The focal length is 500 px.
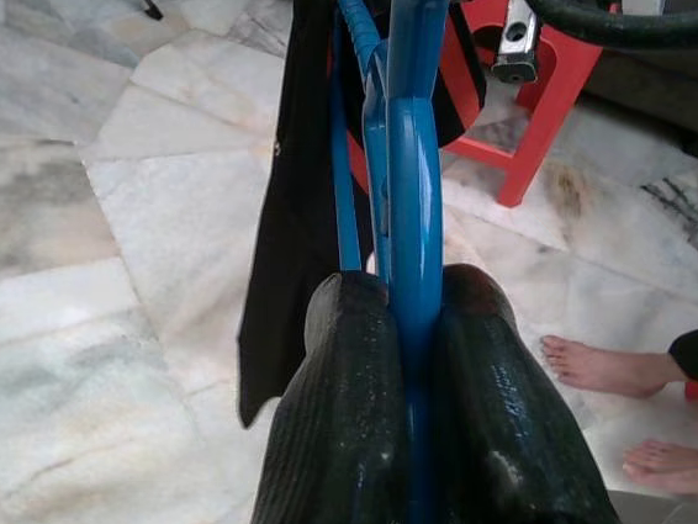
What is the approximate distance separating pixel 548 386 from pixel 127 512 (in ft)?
2.777

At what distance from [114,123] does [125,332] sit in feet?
1.536

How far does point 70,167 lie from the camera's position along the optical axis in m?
1.002

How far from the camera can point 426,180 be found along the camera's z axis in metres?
0.080

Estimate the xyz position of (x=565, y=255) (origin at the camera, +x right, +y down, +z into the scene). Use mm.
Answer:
(493, -14, 1110)

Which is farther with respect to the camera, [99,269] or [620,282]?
[620,282]

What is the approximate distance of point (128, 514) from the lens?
29.39 inches

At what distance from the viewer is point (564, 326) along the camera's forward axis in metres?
1.013

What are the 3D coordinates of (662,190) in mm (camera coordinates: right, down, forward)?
(819, -187, 1257)

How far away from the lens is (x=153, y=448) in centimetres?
79.0

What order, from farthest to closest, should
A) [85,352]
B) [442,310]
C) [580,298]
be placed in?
[580,298]
[85,352]
[442,310]

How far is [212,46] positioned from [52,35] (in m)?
0.349

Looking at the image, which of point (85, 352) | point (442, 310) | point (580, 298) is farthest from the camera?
point (580, 298)

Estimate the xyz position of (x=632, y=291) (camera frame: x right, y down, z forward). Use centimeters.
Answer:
(63.5, 6.6, 108.5)

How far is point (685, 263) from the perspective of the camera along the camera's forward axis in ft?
3.774

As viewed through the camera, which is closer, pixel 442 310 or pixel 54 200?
pixel 442 310

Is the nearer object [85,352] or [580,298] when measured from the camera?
[85,352]

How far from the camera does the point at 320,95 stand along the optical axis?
0.631ft

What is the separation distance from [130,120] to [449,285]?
3.743ft

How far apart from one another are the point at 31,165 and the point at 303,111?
1006 millimetres

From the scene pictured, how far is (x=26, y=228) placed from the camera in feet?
3.048

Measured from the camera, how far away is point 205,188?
3.355 feet

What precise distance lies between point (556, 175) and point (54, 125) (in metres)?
1.139
